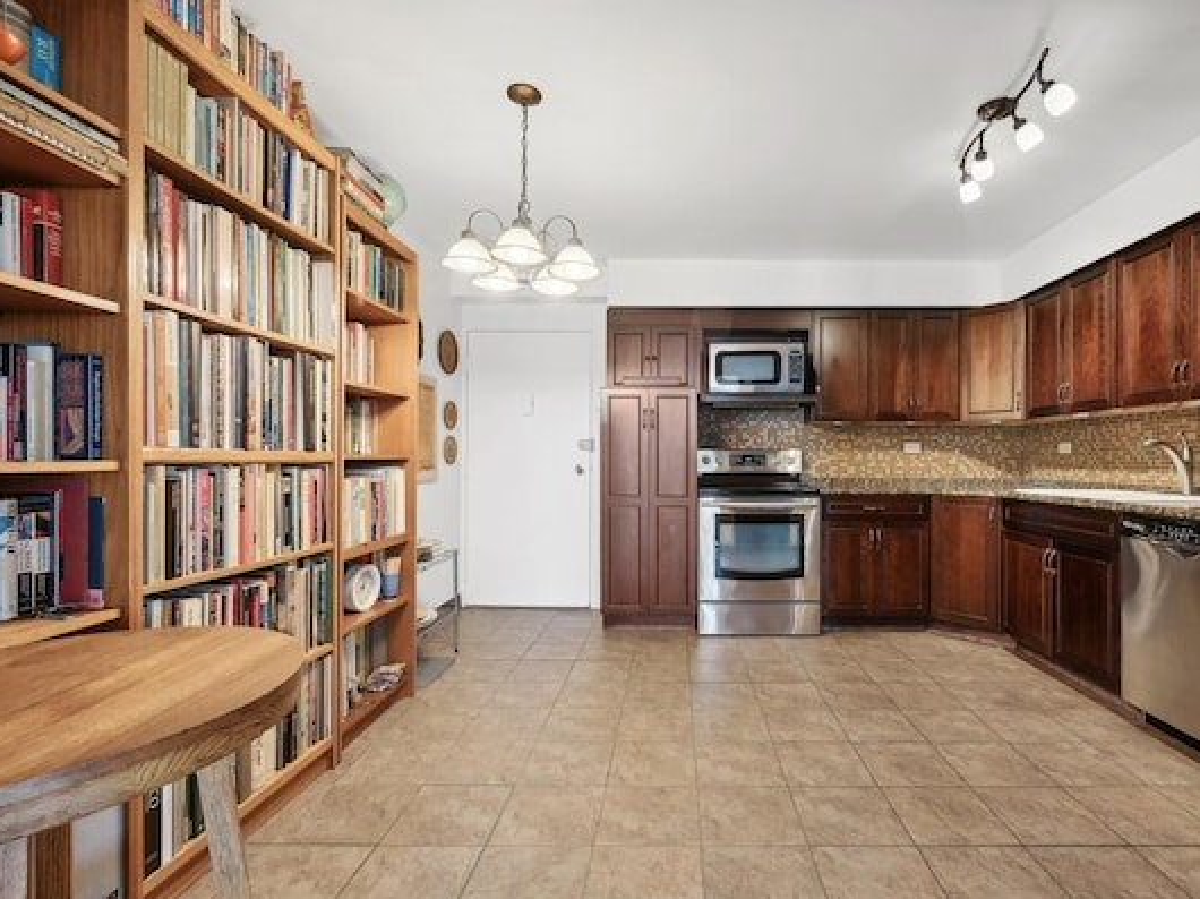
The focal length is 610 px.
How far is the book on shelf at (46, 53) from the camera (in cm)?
127.5
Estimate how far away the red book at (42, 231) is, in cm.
125.5
